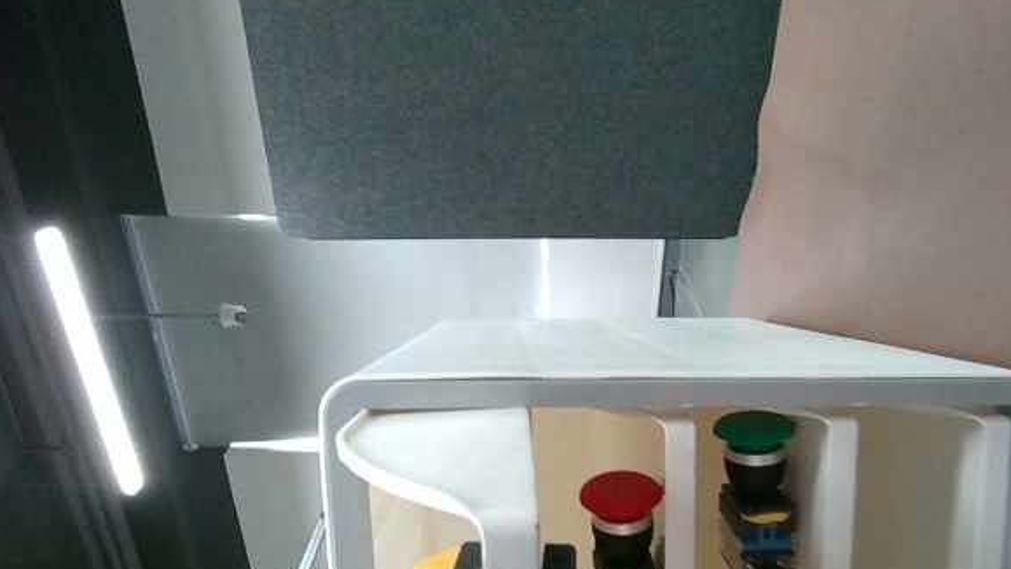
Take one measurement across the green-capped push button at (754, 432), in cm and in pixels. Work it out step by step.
True span ≈ 3.7 cm
Endpoints: (713, 432), (793, 432)
Span in the image = 793 − 713 = 80 px
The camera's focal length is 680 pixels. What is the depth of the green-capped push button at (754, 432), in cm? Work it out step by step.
Distance = focal length × true span / span in the image = 680 × 3.7 / 80 = 31.4 cm
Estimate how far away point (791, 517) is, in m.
0.32
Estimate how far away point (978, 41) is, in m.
0.32
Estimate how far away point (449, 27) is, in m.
2.41
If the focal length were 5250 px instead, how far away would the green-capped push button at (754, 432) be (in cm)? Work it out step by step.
Distance = focal length × true span / span in the image = 5250 × 3.7 / 80 = 242.8 cm
